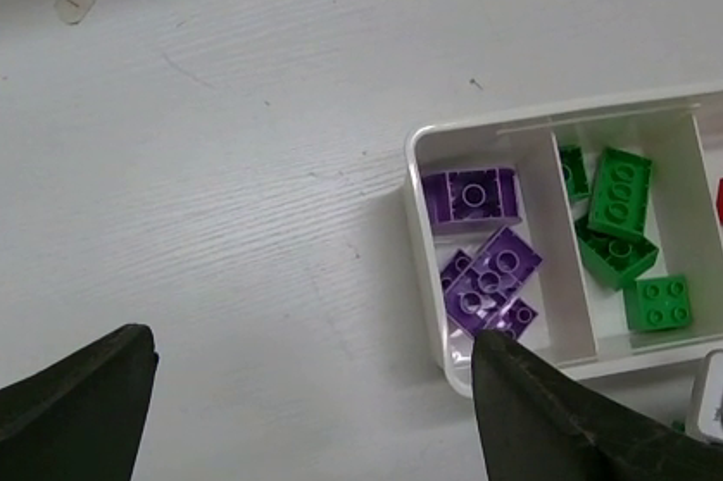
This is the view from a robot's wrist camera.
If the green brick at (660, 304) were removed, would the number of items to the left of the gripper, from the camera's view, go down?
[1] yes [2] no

2

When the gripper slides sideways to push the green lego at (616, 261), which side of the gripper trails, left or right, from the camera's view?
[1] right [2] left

2

